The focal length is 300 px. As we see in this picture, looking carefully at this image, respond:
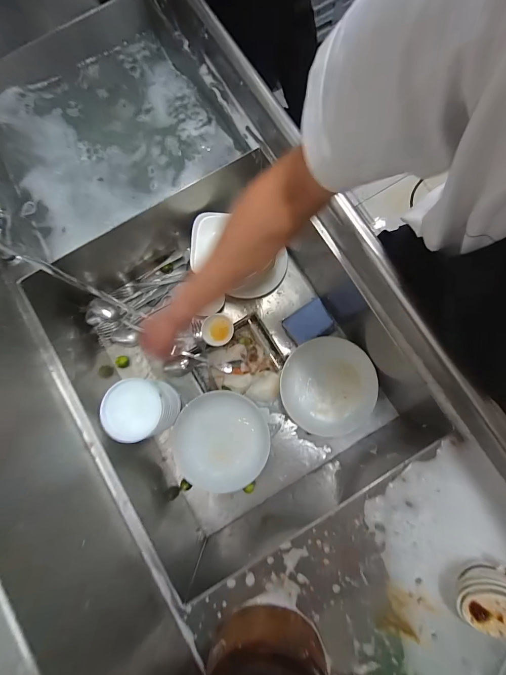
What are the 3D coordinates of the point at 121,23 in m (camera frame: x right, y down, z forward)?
(-0.285, -0.680, 0.650)

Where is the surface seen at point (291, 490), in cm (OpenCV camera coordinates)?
(8.4, 33.5, 65.7)

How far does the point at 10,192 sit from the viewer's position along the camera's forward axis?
0.61m

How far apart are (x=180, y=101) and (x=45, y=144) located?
32.1 cm

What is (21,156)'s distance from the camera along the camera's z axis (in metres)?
0.67

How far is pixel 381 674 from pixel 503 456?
0.36m

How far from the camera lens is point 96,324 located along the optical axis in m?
0.70

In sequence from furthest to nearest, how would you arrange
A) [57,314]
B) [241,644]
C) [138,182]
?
1. [57,314]
2. [138,182]
3. [241,644]

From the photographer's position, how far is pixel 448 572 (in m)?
0.45

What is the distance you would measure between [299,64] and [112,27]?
931mm

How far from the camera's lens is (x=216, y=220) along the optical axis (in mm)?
644

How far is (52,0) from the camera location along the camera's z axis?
0.89 metres

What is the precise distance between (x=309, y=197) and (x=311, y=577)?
530 mm

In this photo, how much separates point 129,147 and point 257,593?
0.85 meters

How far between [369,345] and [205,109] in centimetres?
59.1

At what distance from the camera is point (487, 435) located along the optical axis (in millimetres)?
462

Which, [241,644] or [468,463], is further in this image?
[468,463]

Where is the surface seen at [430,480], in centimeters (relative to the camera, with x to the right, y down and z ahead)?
(27.8, 22.4, 47.1)

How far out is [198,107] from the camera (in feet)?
2.01

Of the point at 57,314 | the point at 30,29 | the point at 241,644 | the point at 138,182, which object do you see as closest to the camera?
the point at 241,644

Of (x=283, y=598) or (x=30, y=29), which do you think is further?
(x=30, y=29)

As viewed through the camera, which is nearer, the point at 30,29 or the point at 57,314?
the point at 57,314

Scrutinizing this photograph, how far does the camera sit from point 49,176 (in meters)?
0.62
